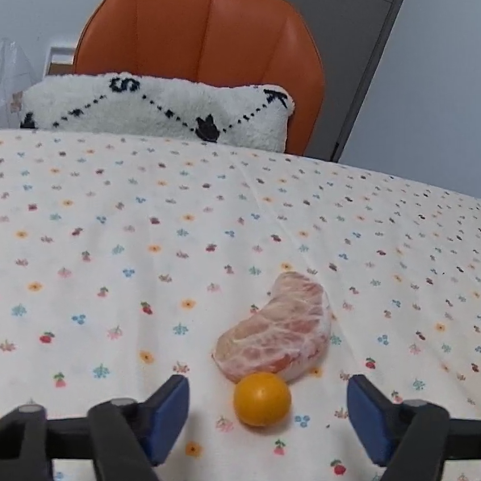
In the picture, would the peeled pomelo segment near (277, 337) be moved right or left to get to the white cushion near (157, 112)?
left
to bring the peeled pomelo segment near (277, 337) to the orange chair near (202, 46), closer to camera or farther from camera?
farther
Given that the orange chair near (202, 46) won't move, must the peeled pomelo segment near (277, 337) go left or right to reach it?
left
